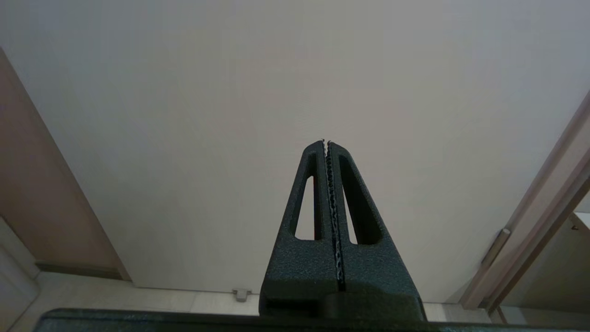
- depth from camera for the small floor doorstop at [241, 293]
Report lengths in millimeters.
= 813
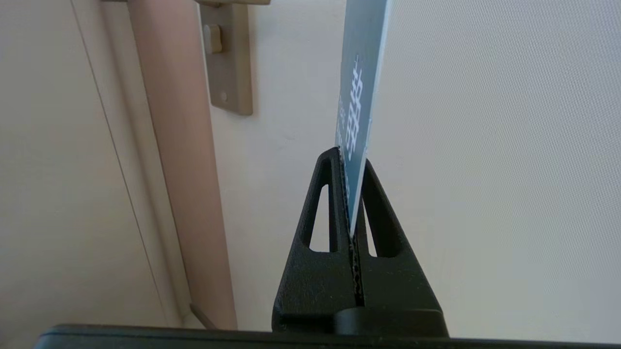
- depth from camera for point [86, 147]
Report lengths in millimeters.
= 646
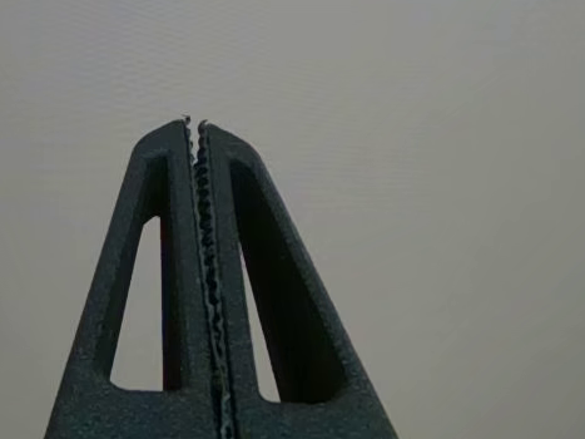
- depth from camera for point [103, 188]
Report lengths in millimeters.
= 537
